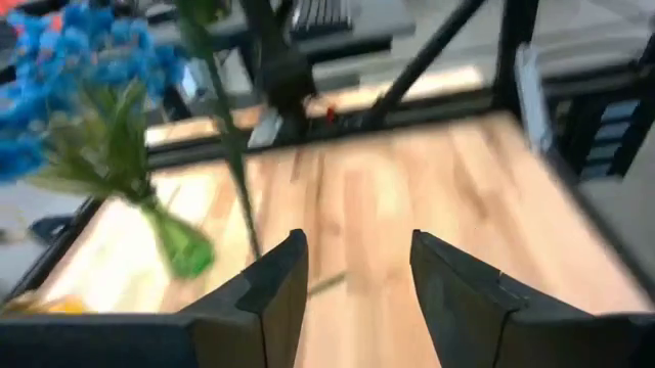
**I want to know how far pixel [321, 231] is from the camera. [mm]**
It's about 442 millimeters away.

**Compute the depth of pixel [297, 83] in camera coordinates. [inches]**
Somewhere near 21.1 inches.

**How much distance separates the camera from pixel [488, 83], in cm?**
It's 59.4 centimeters away.

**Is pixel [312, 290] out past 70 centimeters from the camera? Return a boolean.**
false

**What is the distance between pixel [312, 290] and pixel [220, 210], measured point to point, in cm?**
About 22.2 centimeters.

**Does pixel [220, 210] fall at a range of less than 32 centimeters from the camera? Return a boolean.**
false

